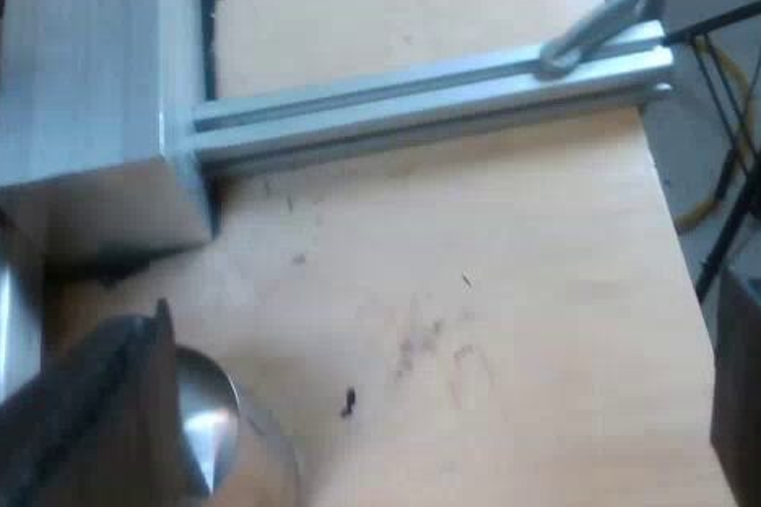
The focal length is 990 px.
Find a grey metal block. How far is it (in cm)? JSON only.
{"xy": [101, 88], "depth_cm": 45.2}
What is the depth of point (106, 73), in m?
0.457
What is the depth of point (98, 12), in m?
0.479
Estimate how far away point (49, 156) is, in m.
0.433
